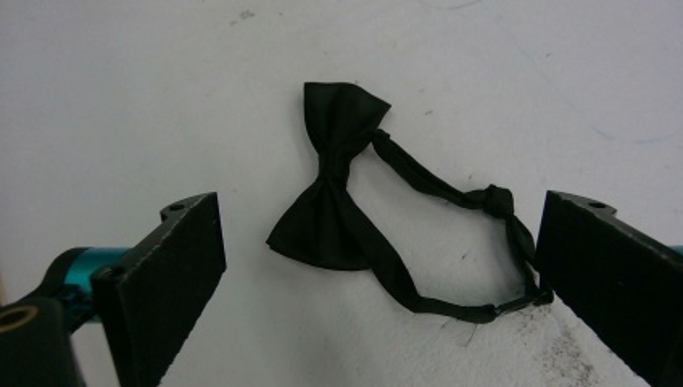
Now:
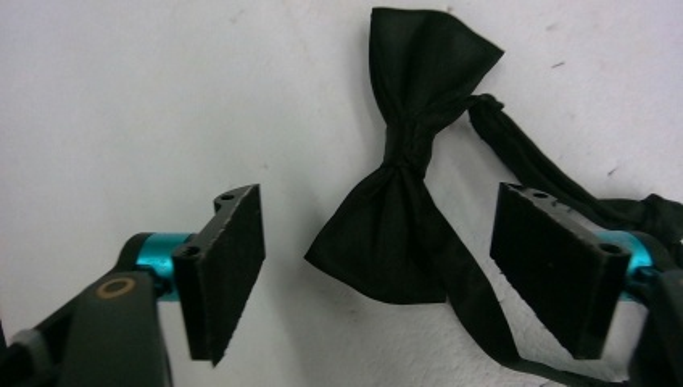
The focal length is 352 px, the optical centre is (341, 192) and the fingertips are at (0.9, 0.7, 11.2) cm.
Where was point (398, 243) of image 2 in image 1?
[331, 228]
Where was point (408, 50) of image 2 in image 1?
[329, 108]
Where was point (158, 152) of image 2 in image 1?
[152, 186]
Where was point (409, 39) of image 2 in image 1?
[329, 101]
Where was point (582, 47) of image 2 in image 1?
[442, 101]
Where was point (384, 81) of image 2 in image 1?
[314, 128]
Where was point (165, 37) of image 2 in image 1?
[157, 108]
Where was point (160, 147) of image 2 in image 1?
[153, 183]
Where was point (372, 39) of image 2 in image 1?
[306, 102]
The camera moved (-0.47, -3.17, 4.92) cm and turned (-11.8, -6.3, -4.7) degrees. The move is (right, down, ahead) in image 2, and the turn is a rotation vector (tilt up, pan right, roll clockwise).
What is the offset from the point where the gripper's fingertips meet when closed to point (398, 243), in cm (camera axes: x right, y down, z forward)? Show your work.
Match in image 1: (331, 228)
Lens distortion: small
With the camera's turn undone = (331, 228) rotated by (11.8, 6.3, 4.7) degrees = (370, 156)
Disparity in y = 156 - 243 = -87 px
Pixels from centre = 156 - 192 = -36 px
Depth = (focal length * move down - pixels from centre * move ahead) / disparity = (352 * (-3.17) - (-36) * 4.92) / (-87) = (-1115.84 - (-177.12)) / (-87) = -938.72 / (-87) = 10.8 cm
Right of the camera = (x - centre x) * depth / focal length = (398 - 341) * 10.8 / 352 = 1.7 cm
Down from the camera = (y - centre y) * depth / focal length = (243 - 192) * 10.8 / 352 = 1.6 cm
Offset = (right, down, depth) - fingertips = (1.7, 1.6, 10.8) - (0.9, 0.7, 11.2) = (0.8, 0.9, -0.4) cm
Between the fingers? yes
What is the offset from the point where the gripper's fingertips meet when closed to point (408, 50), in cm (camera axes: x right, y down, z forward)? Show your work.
Match in image 1: (329, 108)
Lens distortion: small
With the camera's turn undone = (329, 108) rotated by (11.8, 6.3, 4.7) degrees = (379, 27)
Disparity in x = 379 - 408 = -29 px
Pixels from centre = 379 - 341 = 38 px
Depth = (focal length * move right - pixels from centre * move ahead) / disparity = (352 * (-0.47) - 38 * 4.92) / (-29) = (-165.44 - 186.96) / (-29) = -352.4 / (-29) = 12.2 cm
Right of the camera = (x - centre x) * depth / focal length = (408 - 341) * 12.2 / 352 = 2.3 cm
Down from the camera = (y - centre y) * depth / focal length = (50 - 192) * 12.2 / 352 = -4.9 cm
Offset = (right, down, depth) - fingertips = (2.3, -4.9, 12.2) - (0.9, 0.7, 11.2) = (1.4, -5.6, 1.0) cm
Between the fingers? no
